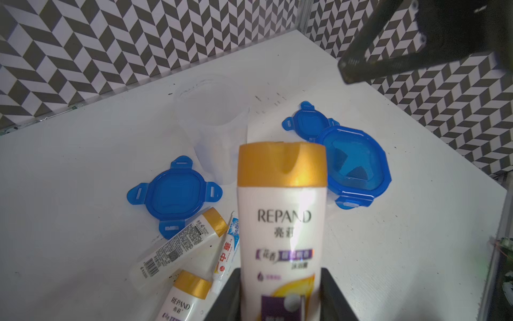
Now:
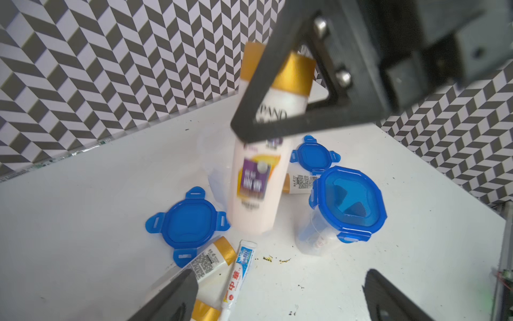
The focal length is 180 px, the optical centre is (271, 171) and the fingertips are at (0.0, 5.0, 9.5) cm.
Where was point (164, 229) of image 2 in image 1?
[148, 201]
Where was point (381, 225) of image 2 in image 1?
[385, 189]
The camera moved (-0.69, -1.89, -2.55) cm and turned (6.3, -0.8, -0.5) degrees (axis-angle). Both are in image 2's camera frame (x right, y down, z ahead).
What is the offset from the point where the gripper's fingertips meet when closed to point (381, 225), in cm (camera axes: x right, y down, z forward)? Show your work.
In image 1: (385, 189)
Lens distortion: small, but non-square pixels can throw off triangulation
Depth: about 19.7 cm
Right of the camera: about 11.9 cm
Down from the camera: about 5.4 cm
Offset = (right, down, depth) - fingertips = (11.9, 5.4, 19.7) - (0.0, 5.0, 9.5) = (11.9, 0.4, 10.2) cm
Between the fingers? no
